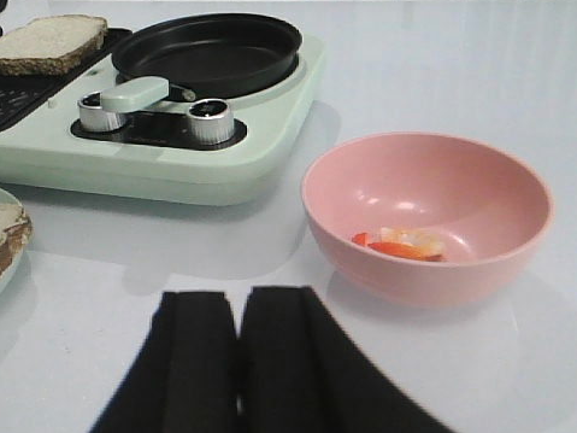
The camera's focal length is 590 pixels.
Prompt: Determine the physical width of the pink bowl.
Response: roughly 0.120 m

